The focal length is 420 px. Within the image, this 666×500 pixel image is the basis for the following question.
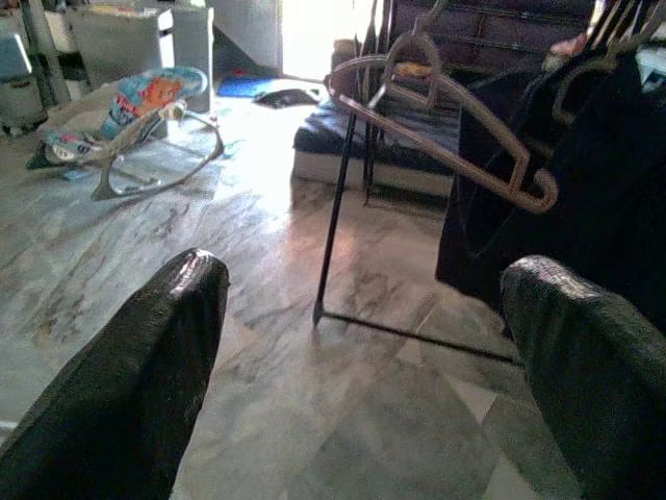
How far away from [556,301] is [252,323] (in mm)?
1004

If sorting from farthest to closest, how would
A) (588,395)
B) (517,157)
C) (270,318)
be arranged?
(270,318) → (517,157) → (588,395)

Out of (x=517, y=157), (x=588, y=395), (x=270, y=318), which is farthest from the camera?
(x=270, y=318)

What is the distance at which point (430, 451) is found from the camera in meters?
0.82

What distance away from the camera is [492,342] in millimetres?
1051

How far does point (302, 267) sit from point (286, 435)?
0.51m

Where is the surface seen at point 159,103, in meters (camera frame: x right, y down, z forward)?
(-0.639, -0.534, 1.555)

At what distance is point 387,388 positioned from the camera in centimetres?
92.1

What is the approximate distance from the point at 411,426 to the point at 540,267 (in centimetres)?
85.5

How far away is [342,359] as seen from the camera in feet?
3.19

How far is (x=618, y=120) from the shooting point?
13.97 inches

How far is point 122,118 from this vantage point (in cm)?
154.1

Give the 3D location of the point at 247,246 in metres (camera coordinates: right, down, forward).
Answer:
(-0.258, -0.003, 1.280)

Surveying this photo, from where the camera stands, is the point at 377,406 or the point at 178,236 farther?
the point at 178,236

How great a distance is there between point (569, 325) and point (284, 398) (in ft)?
2.86

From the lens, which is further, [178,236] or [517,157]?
[178,236]

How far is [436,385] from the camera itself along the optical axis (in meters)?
0.94

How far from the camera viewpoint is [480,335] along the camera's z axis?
1064 mm

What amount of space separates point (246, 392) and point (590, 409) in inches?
35.11

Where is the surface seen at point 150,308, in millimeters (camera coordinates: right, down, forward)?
(-31, 10, 71)

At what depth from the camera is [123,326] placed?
0.221ft

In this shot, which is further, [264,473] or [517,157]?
[264,473]

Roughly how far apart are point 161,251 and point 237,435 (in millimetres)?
628
